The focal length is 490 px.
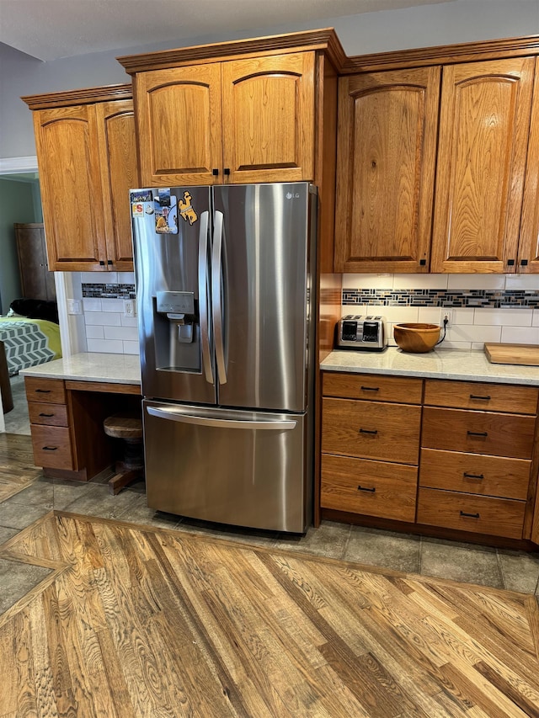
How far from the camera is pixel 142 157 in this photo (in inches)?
97.2

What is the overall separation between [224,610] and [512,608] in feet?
3.91

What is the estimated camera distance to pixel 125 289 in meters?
3.41

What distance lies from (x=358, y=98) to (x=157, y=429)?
1.98 metres

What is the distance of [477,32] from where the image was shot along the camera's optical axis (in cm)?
249

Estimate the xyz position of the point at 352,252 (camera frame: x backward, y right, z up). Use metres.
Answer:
(-2.63, 0.44, 0.57)

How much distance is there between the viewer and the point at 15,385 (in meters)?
5.46

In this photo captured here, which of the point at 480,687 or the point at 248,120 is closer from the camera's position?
the point at 480,687

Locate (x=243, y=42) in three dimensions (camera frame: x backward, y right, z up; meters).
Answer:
(-2.17, -0.11, 1.40)

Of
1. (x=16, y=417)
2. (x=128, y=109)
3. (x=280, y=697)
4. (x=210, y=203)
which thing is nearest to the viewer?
(x=280, y=697)

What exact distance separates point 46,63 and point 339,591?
12.1 ft

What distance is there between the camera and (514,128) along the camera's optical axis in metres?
2.30

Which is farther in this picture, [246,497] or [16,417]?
[16,417]

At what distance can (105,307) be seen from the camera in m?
3.49

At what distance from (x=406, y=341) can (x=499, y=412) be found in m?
0.63

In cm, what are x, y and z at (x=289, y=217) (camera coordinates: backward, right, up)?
(-214, 9, 62)

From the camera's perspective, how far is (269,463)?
2.41 metres

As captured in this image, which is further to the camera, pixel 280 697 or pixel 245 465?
pixel 245 465

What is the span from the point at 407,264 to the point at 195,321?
1.13 metres

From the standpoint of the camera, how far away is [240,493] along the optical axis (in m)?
2.49

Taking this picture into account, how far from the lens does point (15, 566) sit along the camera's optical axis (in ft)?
7.64

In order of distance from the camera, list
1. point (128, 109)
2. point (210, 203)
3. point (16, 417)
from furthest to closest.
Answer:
point (16, 417)
point (128, 109)
point (210, 203)

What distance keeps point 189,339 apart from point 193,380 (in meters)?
0.20
